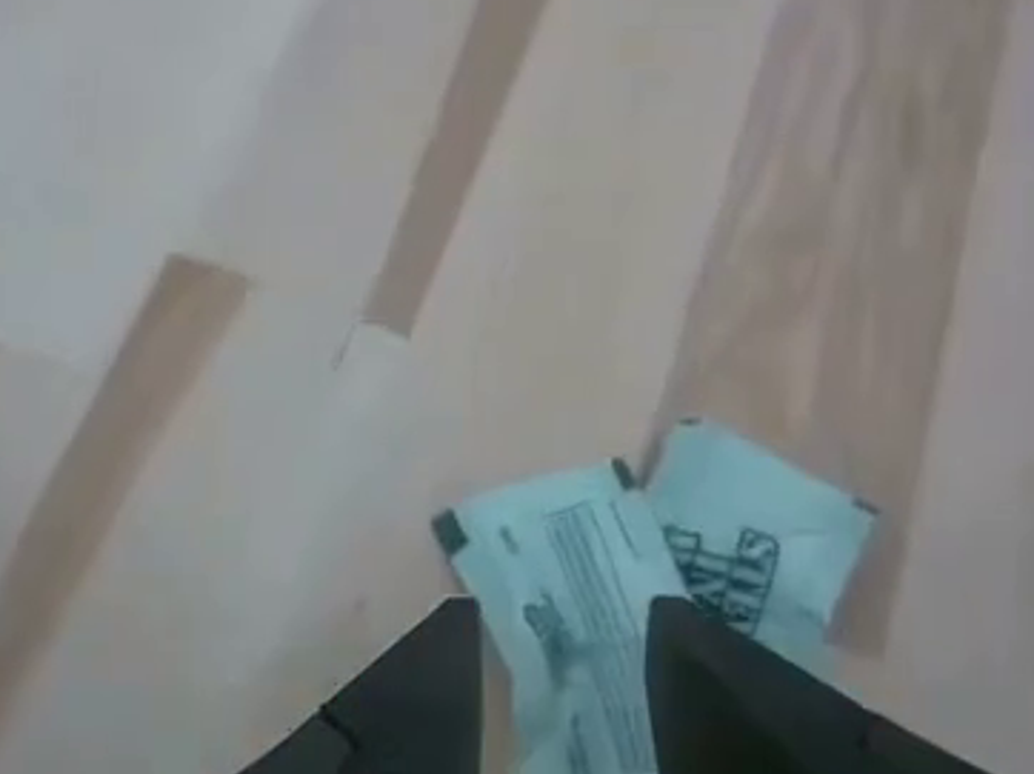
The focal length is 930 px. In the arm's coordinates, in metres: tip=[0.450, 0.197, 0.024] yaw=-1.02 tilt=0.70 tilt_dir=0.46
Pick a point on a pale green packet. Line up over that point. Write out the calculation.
Pale green packet: pixel (552, 541)
Going straight down, the gripper lands at: (535, 660)
Error right in the picture ≈ 0.003 m
Error up in the picture ≈ 0.019 m
Picture right, in the arm's axes = (cos(yaw), sin(yaw)) = (cos(-1.02), sin(-1.02)) = (0.523, -0.852)
Picture up, in the arm's axes = (-sin(yaw), cos(yaw)) = (0.852, 0.523)
Move = error right × picture right + error up × picture up = 0.003 × (0.523, -0.852) + 0.019 × (0.852, 0.523) = (0.018, 0.007) m
Target = tip + move = (0.450, 0.197) + (0.018, 0.007) = (0.468, 0.204) m
Length of the move = √(0.018² + 0.007²) = 0.019 m
Lined up before moving (within 0.02 m)? 0.019 < 0.02, so yes
